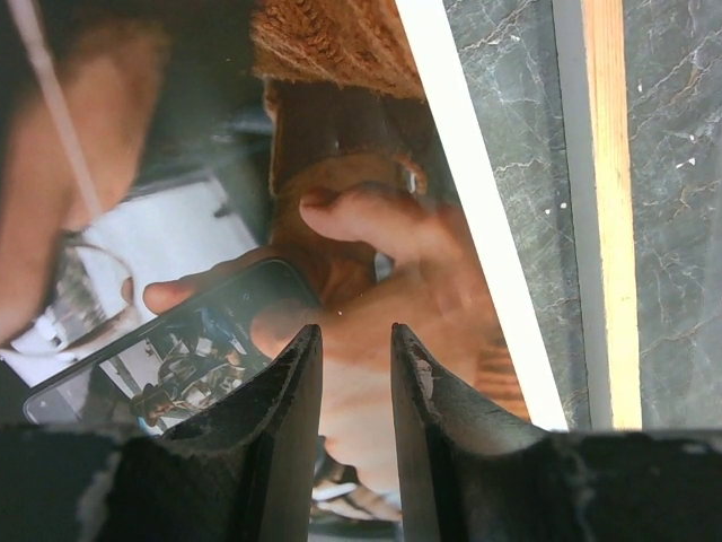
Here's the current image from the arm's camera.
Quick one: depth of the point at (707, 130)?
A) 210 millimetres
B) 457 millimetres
A
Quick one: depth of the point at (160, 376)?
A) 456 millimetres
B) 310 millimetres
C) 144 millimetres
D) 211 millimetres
D
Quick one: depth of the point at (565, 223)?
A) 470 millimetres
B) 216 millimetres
B
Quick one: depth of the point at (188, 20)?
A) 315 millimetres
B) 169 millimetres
B
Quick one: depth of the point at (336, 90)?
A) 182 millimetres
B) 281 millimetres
A
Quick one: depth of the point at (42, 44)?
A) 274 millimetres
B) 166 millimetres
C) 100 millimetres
B
